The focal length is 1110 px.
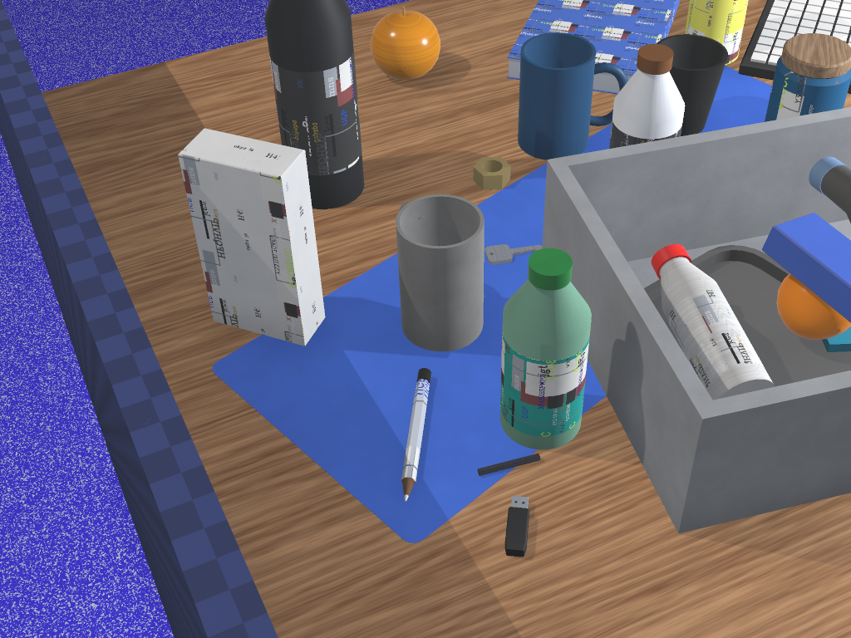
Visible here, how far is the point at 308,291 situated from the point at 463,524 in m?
0.241

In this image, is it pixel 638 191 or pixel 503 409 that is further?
pixel 638 191

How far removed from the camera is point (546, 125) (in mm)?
1097

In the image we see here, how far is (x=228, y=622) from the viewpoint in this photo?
13.92 inches

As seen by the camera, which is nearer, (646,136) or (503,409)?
(503,409)

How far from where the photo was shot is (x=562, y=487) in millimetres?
815

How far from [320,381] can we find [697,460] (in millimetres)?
319

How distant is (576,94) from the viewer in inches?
42.30

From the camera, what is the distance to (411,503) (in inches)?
31.78

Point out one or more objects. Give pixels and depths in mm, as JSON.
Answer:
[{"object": "key", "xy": [506, 252], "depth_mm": 1010}, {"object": "nut", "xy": [491, 173], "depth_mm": 1081}]

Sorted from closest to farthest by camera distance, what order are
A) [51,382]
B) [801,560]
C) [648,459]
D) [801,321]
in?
[801,560]
[648,459]
[801,321]
[51,382]

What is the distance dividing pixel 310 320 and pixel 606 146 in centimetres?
39.5

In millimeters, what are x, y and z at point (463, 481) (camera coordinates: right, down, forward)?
(28, 121, 821)

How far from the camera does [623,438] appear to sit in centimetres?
84.8

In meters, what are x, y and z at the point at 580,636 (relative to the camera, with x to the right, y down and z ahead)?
(0.101, 0.208, 0.724)

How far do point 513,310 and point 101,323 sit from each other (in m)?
0.374

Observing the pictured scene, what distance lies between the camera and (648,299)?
78.5 centimetres

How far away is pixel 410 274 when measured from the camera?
2.881ft
